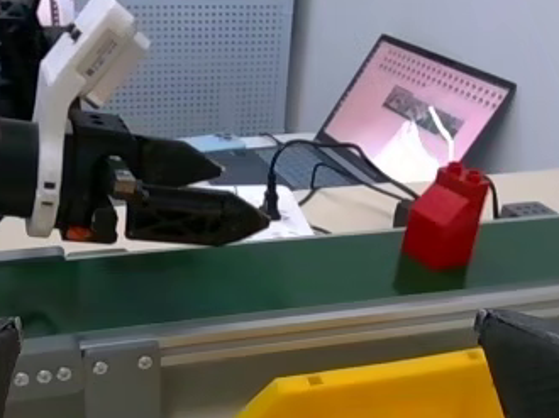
The width across the red block near x=446, y=215 works out to 3.9 centimeters.
The longest measurement of the red block near x=446, y=215 is around 6.4 centimeters.
The camera sees the red block near x=446, y=215 at a depth of 39.5 centimeters.
